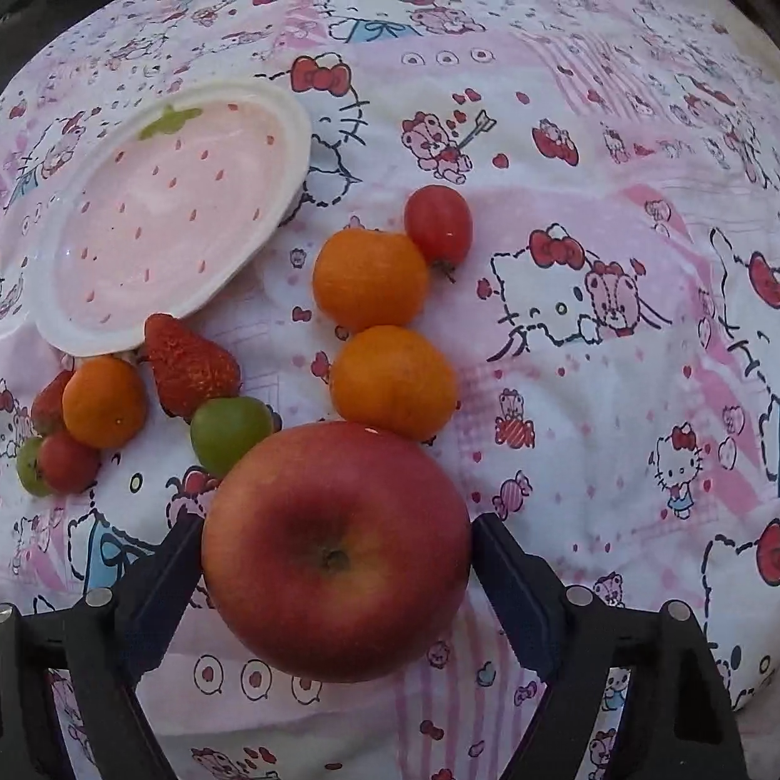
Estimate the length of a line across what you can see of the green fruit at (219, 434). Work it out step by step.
Actual size ≈ 3.1 cm
Endpoints: (196, 455), (258, 400)
Size in pixels = √((258 − 196)² + (455 − 400)²) = 83 px
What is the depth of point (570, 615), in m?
0.063
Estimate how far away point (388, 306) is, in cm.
13.1
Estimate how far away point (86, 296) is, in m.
0.194
